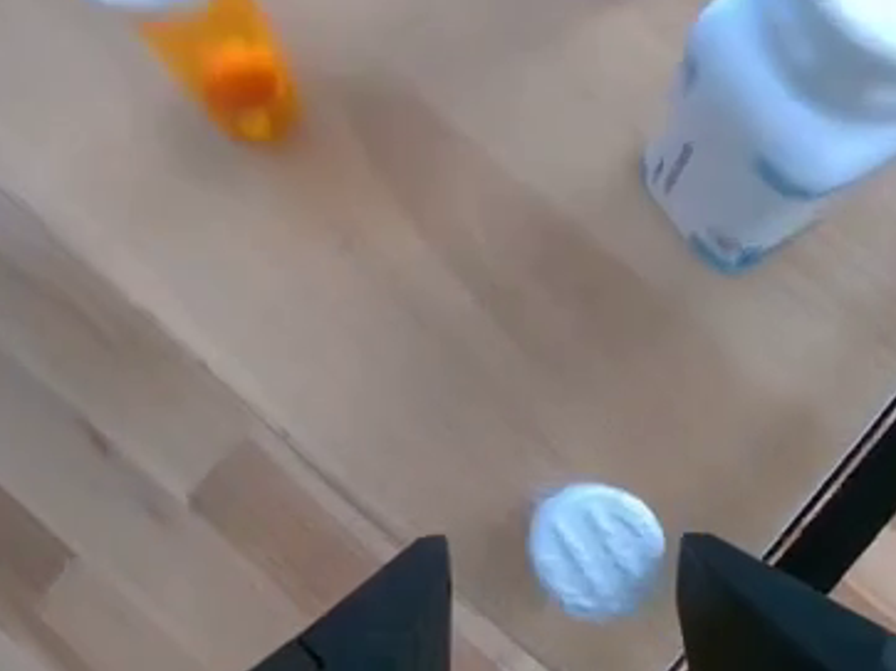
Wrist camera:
The slim translucent white bottle at pixel (827,70) would linger in the frame longest under a pan in which direction, left or right?
Answer: right
Which thirds line could the slim translucent white bottle at pixel (827,70) reach without crossing the centre of the frame: right or left?
Answer: right
